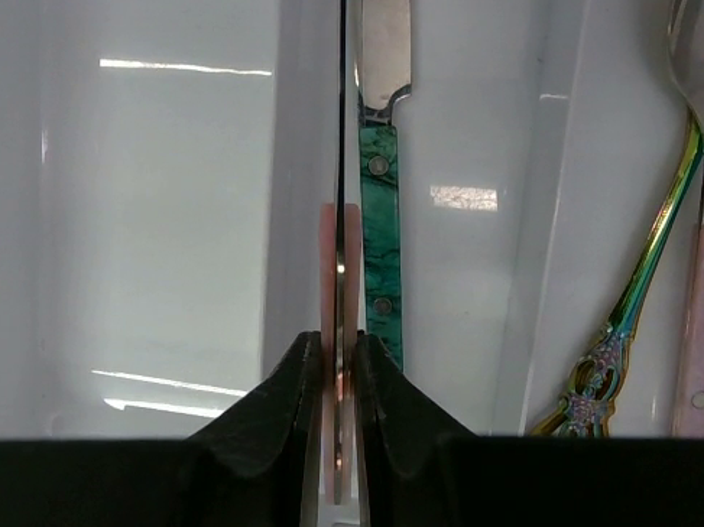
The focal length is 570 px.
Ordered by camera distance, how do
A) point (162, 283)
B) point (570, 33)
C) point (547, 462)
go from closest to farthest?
point (547, 462) < point (570, 33) < point (162, 283)

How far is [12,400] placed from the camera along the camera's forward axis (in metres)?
0.196

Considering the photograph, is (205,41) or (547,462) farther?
(205,41)

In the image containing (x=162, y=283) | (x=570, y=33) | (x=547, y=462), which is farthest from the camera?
(x=162, y=283)

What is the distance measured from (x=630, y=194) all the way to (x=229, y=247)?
0.441 feet

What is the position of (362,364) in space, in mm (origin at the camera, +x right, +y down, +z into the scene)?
(2, 21, 116)

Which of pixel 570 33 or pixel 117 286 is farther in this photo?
pixel 117 286

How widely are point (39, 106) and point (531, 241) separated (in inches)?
6.78

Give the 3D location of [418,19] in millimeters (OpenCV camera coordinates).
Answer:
(21, -76, 178)

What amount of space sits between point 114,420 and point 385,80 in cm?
15.9

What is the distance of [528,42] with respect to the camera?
178 millimetres

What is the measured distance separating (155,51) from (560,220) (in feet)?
0.473

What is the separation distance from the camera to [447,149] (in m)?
0.186

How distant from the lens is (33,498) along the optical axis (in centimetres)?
3.2

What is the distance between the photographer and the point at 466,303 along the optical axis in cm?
19.6

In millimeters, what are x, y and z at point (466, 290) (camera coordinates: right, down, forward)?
(39, 9, 195)

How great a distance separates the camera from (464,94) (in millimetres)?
182

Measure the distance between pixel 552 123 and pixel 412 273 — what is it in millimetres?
66

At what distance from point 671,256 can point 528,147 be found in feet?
0.196

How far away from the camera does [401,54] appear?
0.591ft

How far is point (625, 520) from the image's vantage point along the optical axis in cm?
3.1

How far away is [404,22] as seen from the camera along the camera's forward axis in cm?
17.9

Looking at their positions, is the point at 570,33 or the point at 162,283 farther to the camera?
the point at 162,283
